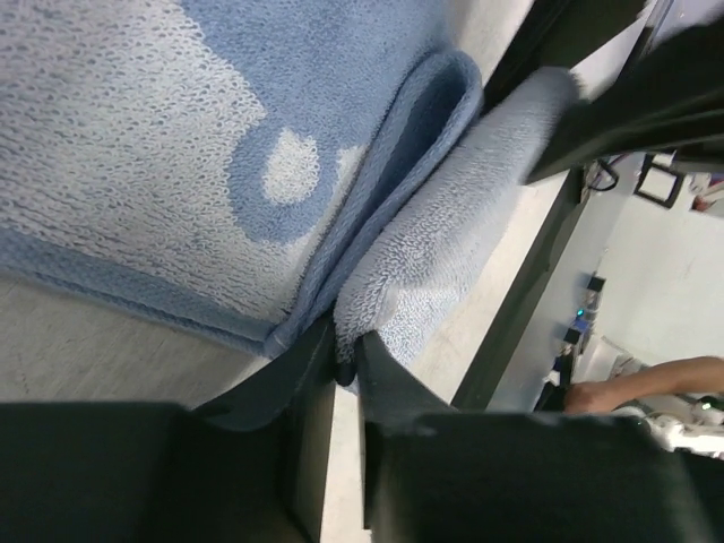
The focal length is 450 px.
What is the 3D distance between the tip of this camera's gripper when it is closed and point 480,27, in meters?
0.14

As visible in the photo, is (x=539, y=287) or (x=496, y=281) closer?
(x=496, y=281)

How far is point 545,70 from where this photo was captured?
15.3cm

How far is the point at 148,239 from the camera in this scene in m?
0.10

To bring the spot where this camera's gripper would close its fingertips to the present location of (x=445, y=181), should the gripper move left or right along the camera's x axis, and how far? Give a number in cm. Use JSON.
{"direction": "right", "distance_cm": 3.3}

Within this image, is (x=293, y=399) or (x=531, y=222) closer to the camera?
(x=293, y=399)

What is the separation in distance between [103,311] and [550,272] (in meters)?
0.48

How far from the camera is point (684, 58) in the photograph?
111mm

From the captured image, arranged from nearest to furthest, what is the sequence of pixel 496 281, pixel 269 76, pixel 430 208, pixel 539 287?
pixel 269 76
pixel 430 208
pixel 496 281
pixel 539 287

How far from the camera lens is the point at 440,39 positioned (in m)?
0.16

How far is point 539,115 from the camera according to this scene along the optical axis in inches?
5.76

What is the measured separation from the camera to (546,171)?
15.7cm

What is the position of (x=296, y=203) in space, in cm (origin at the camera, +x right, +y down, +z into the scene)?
(-1.9, -2.2, 13.4)

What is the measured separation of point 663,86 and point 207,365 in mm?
149

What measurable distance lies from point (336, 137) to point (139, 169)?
6.3 centimetres

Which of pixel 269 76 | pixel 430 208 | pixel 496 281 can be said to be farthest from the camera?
pixel 496 281

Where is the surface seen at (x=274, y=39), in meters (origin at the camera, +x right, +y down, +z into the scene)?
(-0.021, -0.058, 0.107)

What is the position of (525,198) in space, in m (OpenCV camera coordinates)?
(0.121, -0.057, 0.323)

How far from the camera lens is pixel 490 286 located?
0.33 meters

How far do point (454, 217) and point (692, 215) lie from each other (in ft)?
8.91

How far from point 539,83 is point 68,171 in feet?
0.46

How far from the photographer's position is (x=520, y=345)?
0.50 metres

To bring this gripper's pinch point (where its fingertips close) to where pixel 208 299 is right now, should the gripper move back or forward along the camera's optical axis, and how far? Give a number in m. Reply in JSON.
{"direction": "back", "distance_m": 0.030}

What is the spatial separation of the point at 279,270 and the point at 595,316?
0.96 meters

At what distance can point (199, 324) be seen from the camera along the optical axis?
119 mm

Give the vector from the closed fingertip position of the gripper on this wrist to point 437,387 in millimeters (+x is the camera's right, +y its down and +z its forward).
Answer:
(59, 60, 159)
